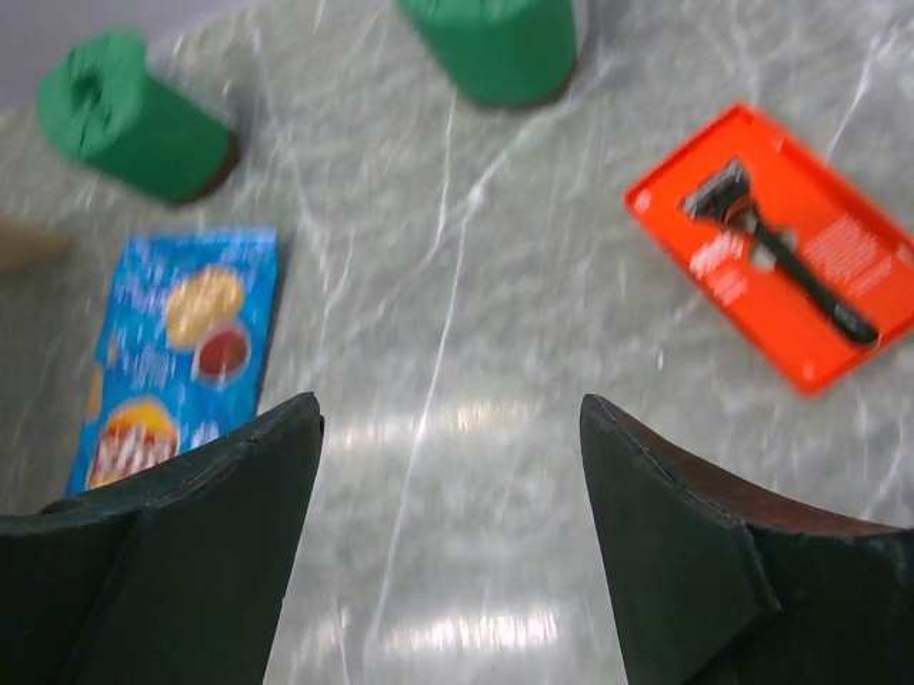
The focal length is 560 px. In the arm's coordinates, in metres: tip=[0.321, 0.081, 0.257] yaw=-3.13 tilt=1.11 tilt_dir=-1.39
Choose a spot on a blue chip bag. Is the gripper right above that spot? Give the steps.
Blue chip bag: at (186, 331)
Where the gripper would land: (587, 437)
Gap right in the image ≈ -0.332 m
Gap up in the image ≈ 0.092 m
Image right, in the arm's axes = (cos(yaw), sin(yaw)) = (cos(-3.13), sin(-3.13)) = (-1.000, -0.012)
Image up, in the arm's axes = (-sin(yaw), cos(yaw)) = (0.012, -1.000)
Move = gap right · image right + gap up · image up = -0.332 · (-1.000, -0.012) + 0.092 · (0.012, -1.000) = (0.333, -0.088) m
Target = tip + move = (0.321, 0.081) + (0.333, -0.088) = (0.654, -0.007) m
Length of the move = √(0.333² + (-0.088)²) = 0.344 m
Lined up (within 0.02 m)? 0.344 ≥ 0.02, so no
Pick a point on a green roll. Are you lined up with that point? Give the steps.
Green roll: at (109, 114)
Where the gripper would land: (587, 437)
Gap right in the image ≈ -0.330 m
Gap up in the image ≈ 0.241 m
Image right, in the arm's axes = (cos(yaw), sin(yaw)) = (cos(-3.13), sin(-3.13)) = (-1.000, -0.012)
Image up, in the arm's axes = (-sin(yaw), cos(yaw)) = (0.012, -1.000)
Move = gap right · image right + gap up · image up = -0.330 · (-1.000, -0.012) + 0.241 · (0.012, -1.000) = (0.333, -0.237) m
Target = tip + move = (0.321, 0.081) + (0.333, -0.237) = (0.654, -0.156) m
Length of the move = √(0.333² + (-0.237)²) = 0.409 m
Lined up (within 0.02 m)? 0.409 ≥ 0.02, so no
